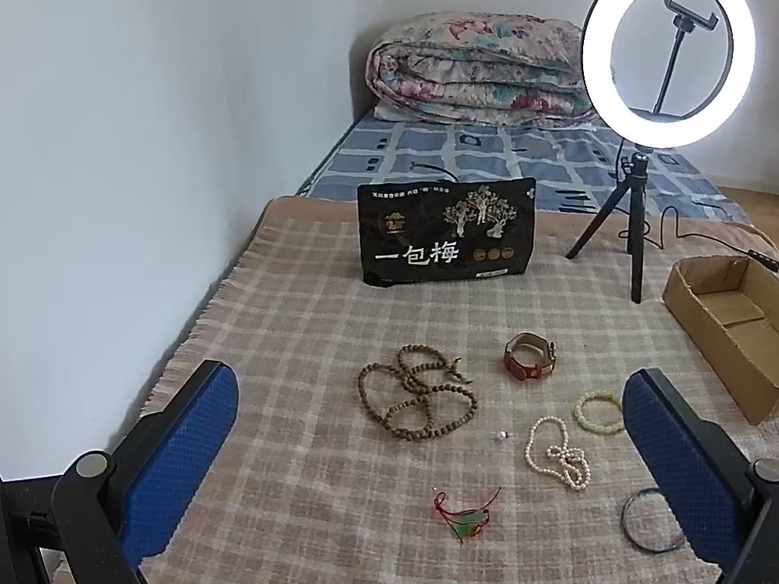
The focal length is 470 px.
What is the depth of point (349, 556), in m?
0.30
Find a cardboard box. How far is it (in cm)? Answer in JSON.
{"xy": [774, 353], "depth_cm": 48.0}
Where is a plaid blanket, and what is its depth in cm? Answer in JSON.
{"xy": [311, 541], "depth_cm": 31.5}
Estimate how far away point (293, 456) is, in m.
0.39
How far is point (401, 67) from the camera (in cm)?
131.2
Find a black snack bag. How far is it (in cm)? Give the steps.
Position in the image: (421, 231)
Edge pixels: (359, 236), (534, 225)
Apparent size = √((534 − 359)² + (236 − 225)²) = 175 px
Physical size ≈ 23.6 cm
Depth = focal length × physical size ÷ apparent size = 470 × 23.6 ÷ 175 = 63.4 cm
